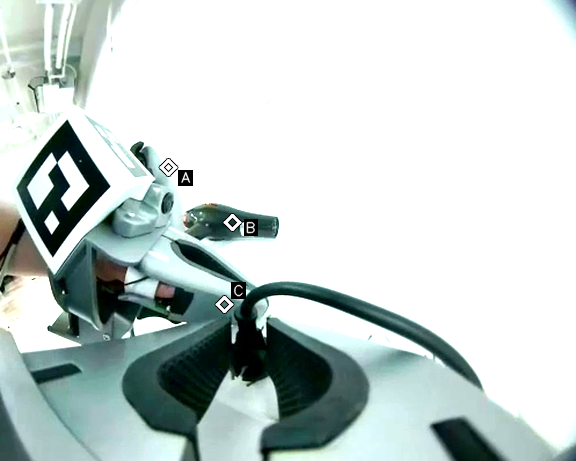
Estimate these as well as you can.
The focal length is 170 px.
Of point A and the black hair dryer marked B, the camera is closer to the black hair dryer marked B.
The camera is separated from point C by 10.5 centimetres.
